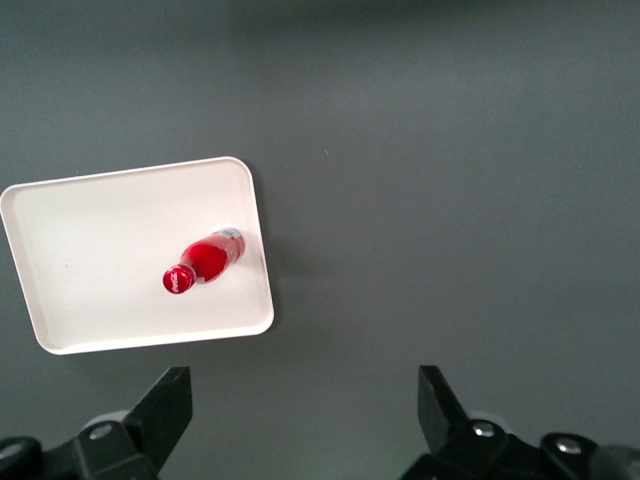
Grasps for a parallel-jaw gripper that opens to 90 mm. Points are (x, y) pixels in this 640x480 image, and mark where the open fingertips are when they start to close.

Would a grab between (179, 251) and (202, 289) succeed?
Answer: Yes

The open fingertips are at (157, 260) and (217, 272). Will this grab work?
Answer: Yes

